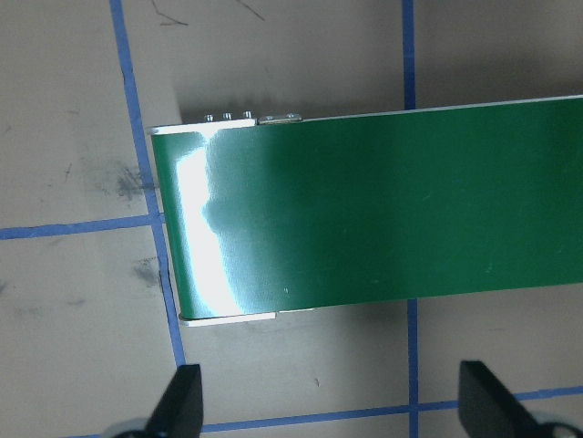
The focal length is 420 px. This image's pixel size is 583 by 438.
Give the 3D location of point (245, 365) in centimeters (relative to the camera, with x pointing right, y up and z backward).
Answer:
(-5.2, -15.4, -44.2)

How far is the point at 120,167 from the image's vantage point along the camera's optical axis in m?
0.383

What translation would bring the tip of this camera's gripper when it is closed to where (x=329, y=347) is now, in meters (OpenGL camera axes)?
(0.023, -0.076, -0.279)

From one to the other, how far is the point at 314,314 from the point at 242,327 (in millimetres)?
75

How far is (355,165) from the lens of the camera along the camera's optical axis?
32.6 cm

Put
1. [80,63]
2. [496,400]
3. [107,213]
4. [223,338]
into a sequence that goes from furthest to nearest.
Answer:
[223,338] → [107,213] → [80,63] → [496,400]

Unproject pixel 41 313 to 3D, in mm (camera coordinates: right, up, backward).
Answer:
(-253, -95, -418)

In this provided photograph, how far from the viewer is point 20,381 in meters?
0.438

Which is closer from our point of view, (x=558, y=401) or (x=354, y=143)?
(x=354, y=143)

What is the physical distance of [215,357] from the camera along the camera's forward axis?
43.8 centimetres

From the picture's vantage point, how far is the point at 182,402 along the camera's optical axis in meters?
0.122

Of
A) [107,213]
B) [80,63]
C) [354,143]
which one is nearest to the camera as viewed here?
[354,143]

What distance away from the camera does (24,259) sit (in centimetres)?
40.3

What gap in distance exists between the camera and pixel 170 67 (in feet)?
1.190

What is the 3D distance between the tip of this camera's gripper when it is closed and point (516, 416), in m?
0.068

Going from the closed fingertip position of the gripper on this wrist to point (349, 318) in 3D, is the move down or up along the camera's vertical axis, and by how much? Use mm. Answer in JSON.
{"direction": "down", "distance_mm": 44}

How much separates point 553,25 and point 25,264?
1.744 feet

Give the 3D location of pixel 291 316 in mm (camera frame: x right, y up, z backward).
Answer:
(-4, -100, -429)

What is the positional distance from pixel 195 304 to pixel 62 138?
0.191 meters

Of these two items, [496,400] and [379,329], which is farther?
[379,329]

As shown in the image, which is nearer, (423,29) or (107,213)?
(423,29)

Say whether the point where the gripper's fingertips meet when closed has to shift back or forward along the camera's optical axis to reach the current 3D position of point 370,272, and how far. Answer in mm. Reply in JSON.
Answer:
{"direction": "forward", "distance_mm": 187}

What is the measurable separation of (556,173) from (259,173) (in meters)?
0.236

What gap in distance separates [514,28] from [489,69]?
0.127ft

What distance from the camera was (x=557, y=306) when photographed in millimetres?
437

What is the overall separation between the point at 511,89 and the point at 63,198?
0.421 meters

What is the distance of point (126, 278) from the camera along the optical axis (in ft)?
1.352
